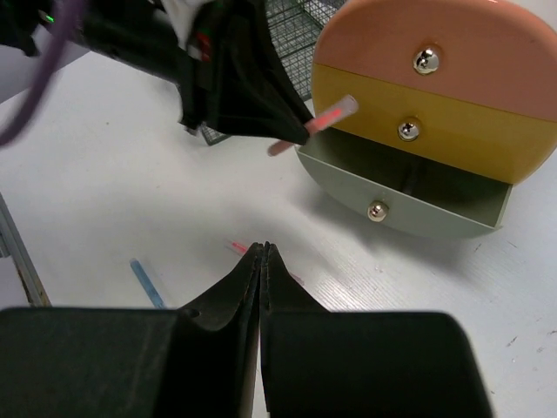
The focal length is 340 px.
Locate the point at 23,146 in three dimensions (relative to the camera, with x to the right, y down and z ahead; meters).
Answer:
(-0.467, -0.123, 0.615)

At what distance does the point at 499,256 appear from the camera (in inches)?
15.15

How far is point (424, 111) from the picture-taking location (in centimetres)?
30.7

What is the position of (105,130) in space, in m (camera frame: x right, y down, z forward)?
(-0.308, -0.149, 0.602)

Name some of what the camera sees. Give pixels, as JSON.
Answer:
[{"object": "drawer", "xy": [409, 196]}]

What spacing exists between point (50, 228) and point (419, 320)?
23.39 inches

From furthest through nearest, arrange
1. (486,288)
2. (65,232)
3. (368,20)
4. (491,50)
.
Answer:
(65,232) → (486,288) → (368,20) → (491,50)

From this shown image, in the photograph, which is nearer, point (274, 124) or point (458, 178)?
point (274, 124)

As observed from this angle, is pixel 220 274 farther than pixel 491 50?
Yes

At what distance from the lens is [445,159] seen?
338 millimetres

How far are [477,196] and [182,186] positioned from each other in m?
0.39

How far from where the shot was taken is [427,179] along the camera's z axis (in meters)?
0.40

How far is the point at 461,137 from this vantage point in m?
0.31

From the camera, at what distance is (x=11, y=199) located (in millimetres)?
551

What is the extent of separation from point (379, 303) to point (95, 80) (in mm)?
684

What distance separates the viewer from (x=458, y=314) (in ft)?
1.19

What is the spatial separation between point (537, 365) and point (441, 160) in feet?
0.72

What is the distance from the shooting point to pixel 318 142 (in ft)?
1.32
